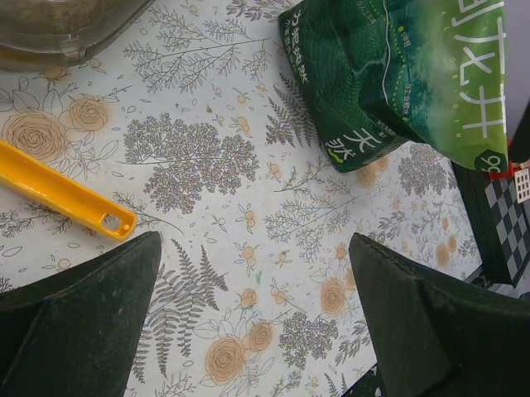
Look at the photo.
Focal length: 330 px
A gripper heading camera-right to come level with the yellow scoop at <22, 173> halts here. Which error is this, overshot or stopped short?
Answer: Overshot.
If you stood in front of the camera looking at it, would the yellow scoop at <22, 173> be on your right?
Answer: Yes.
